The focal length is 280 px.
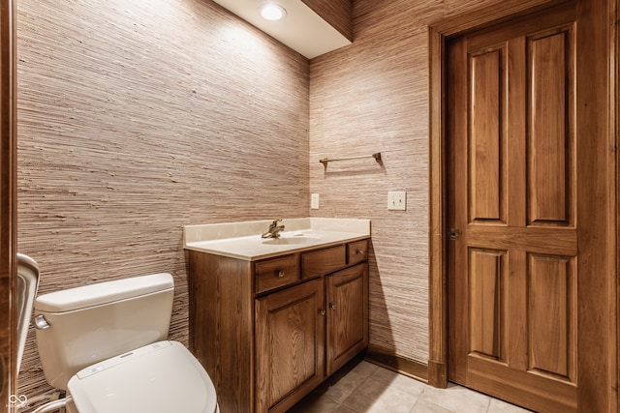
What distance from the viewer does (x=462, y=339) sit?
173 centimetres

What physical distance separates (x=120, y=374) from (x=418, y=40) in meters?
2.29

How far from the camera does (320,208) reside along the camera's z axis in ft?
7.54

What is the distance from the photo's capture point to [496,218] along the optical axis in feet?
5.36

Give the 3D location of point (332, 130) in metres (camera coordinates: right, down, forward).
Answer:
(0.18, -0.60, 2.22)

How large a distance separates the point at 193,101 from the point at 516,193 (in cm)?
185

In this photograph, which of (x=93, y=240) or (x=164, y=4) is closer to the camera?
(x=93, y=240)

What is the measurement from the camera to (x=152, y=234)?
1.40 metres

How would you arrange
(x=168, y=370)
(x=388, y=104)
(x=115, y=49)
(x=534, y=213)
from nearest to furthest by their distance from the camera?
(x=168, y=370) < (x=115, y=49) < (x=534, y=213) < (x=388, y=104)

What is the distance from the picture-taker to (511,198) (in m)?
1.58

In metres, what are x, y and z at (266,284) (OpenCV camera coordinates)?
(-0.20, 0.36, 1.29)

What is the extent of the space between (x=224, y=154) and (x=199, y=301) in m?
0.85

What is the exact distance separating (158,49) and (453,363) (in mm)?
2425

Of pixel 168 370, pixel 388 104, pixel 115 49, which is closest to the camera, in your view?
pixel 168 370

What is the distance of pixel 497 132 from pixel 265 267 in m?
1.49

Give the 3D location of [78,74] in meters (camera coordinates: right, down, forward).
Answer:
(-0.95, -0.54, 1.17)

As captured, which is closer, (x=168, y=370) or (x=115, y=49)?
(x=168, y=370)

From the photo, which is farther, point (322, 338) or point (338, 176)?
point (338, 176)

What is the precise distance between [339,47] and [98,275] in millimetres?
2108

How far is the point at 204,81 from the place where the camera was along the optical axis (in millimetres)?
1610

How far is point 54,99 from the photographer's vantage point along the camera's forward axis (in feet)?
3.65

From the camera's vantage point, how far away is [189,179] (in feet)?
5.08

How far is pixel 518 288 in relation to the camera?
1.57m
